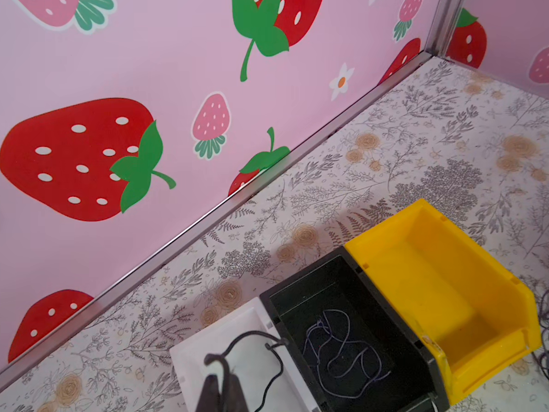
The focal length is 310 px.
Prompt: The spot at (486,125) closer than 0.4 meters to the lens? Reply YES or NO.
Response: NO

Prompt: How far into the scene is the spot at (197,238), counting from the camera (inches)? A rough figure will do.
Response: ~20 inches

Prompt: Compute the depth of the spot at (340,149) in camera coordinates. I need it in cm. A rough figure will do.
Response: ~58 centimeters

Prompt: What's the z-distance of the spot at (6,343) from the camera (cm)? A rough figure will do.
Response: ~40 centimeters

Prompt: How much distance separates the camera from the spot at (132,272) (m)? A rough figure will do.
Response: ~0.48 meters

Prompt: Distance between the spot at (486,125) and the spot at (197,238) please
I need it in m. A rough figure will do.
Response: ~0.51 meters

